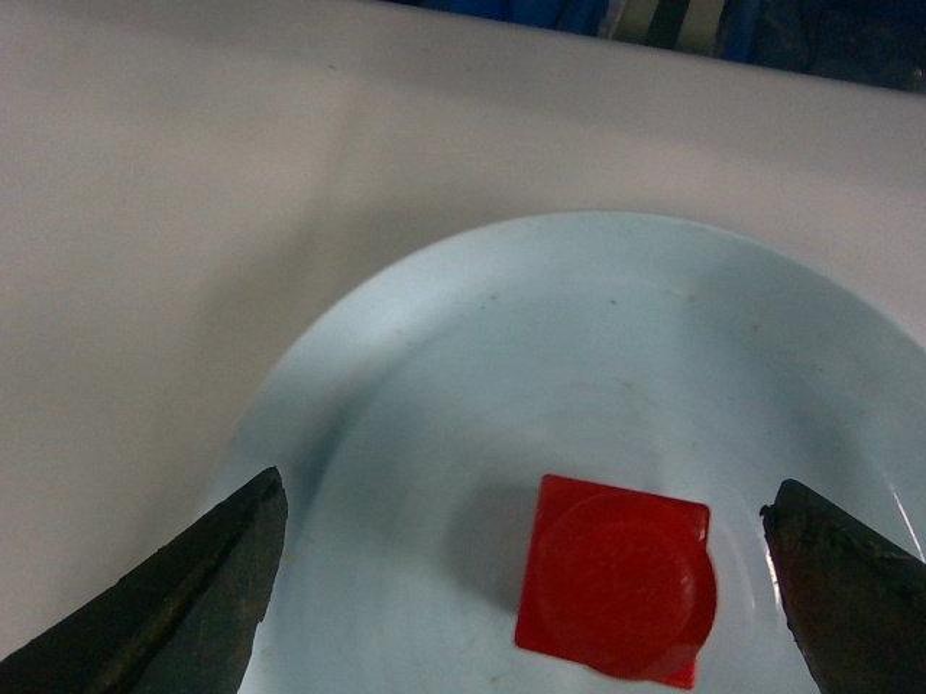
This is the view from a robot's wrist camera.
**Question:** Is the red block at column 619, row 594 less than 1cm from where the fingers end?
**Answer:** No.

